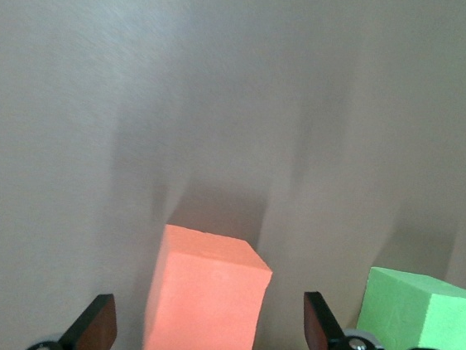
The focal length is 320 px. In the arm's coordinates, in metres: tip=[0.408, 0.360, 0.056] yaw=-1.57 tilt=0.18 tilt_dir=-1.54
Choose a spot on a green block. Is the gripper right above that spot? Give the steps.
Green block: pixel (410, 309)
Where the gripper would land: (208, 292)
Offset right in the picture ≈ 0.140 m
Offset up in the picture ≈ -0.037 m
Picture right, in the arm's axes = (cos(yaw), sin(yaw)) = (cos(-1.57), sin(-1.57)) = (0.001, -1.000)
Picture up, in the arm's axes = (-sin(yaw), cos(yaw)) = (1.000, 0.001)
Move = offset right × picture right + offset up × picture up = 0.140 × (0.001, -1.000) + (-0.037) × (1.000, 0.001) = (-0.037, -0.140) m
Target = tip + move = (0.408, 0.360) + (-0.037, -0.140) = (0.371, 0.220) m
Distance to move = √((-0.037)² + (-0.140)²) = 0.145 m
Lined up (within 0.02 m)? 0.145 ≥ 0.02, so no
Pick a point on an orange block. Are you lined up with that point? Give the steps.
Orange block: pixel (211, 279)
Where the gripper would land: (208, 292)
Offset right in the picture ≈ 0.002 m
Offset up in the picture ≈ 0.007 m
Picture right, in the arm's axes = (cos(yaw), sin(yaw)) = (cos(-1.57), sin(-1.57)) = (0.001, -1.000)
Picture up, in the arm's axes = (-sin(yaw), cos(yaw)) = (1.000, 0.001)
Move = offset right × picture right + offset up × picture up = 0.002 × (0.001, -1.000) + 0.007 × (1.000, 0.001) = (0.007, -0.002) m
Target = tip + move = (0.408, 0.360) + (0.007, -0.002) = (0.415, 0.358) m
Distance to move = √(0.007² + (-0.002)²) = 0.007 m
Lined up (within 0.02 m)? 0.007 < 0.02, so yes
